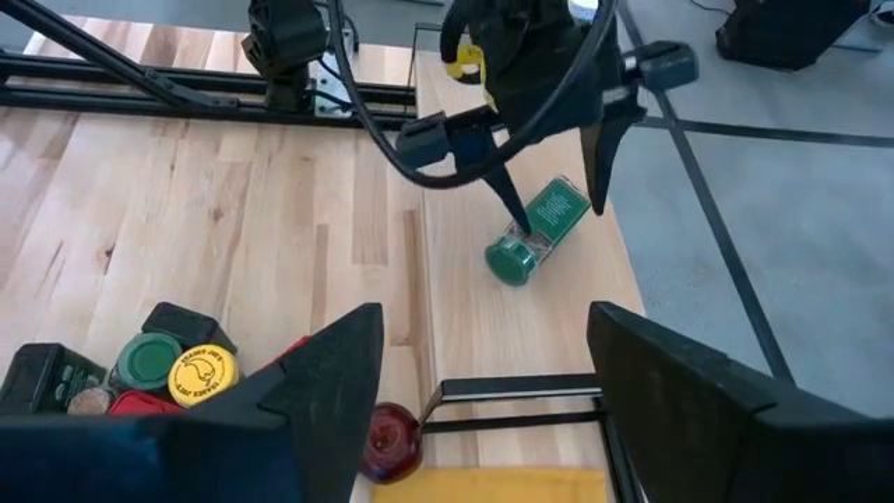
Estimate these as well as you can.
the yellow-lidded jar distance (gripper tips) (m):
0.329
